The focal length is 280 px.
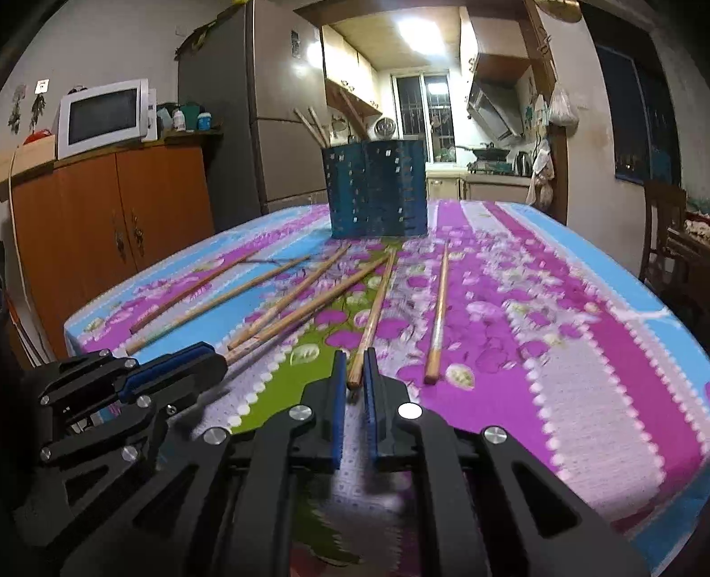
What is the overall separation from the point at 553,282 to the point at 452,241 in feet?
0.514

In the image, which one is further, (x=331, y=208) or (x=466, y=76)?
(x=466, y=76)

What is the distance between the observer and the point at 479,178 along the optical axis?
1.497 m

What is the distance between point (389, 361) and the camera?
149mm

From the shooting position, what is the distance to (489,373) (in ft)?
0.416

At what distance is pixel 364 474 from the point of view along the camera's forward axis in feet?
0.284

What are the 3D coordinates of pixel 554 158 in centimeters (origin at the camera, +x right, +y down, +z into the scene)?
(110.0, -72.2, 109.3)

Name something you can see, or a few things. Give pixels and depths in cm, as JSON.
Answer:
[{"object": "holder", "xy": [376, 190], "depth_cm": 35.3}, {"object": "table", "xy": [578, 356], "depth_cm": 12.1}]

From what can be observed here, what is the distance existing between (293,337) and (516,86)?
8.540 ft

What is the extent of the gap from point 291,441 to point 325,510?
0.126 ft

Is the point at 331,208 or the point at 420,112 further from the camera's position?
the point at 420,112

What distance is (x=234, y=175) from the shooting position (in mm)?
1020

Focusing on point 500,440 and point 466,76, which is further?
point 466,76

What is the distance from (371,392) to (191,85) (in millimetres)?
1612

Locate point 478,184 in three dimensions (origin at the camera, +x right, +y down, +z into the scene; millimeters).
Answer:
(774, -656, 1511)

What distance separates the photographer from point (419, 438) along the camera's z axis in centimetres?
6.7

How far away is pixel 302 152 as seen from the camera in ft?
3.754

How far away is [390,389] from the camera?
92 millimetres
